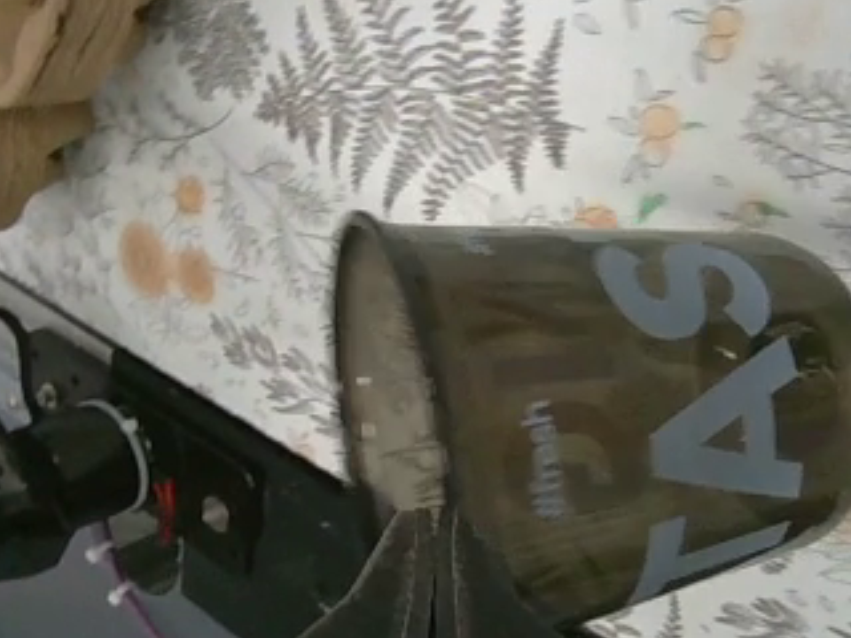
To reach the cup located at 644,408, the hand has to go right.
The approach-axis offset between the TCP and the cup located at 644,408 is three centimetres.
